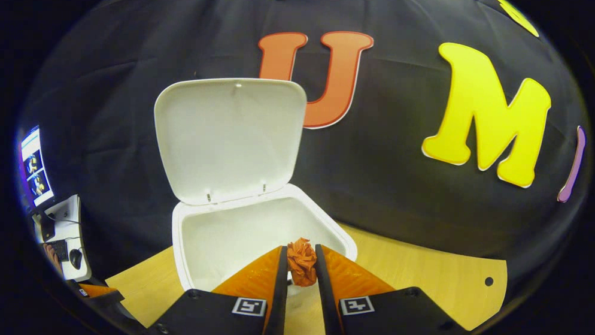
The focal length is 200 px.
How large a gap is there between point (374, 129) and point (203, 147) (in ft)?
1.156

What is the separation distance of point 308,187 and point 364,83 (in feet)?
1.194

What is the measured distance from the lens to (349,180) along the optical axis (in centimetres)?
48.8

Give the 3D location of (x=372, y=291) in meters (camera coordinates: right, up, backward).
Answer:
(0.037, -0.071, -0.072)

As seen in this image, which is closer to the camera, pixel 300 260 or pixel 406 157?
pixel 300 260

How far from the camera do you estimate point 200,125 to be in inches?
8.24

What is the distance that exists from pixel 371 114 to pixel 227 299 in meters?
0.438

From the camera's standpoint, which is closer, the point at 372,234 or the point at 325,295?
the point at 325,295

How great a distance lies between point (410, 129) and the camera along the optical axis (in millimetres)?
359

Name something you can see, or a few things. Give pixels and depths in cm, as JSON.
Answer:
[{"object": "crumpled paper", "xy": [301, 262], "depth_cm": 11.4}]

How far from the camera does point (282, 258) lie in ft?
0.386

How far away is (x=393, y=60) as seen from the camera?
32.4 cm

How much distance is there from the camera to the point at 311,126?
48.2 centimetres

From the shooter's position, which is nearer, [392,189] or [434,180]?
[434,180]

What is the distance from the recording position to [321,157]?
0.503 metres

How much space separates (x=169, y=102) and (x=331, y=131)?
1.212 feet

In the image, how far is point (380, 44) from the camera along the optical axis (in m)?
0.323

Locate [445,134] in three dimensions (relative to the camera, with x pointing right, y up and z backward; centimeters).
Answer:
(31.6, 8.0, -31.5)
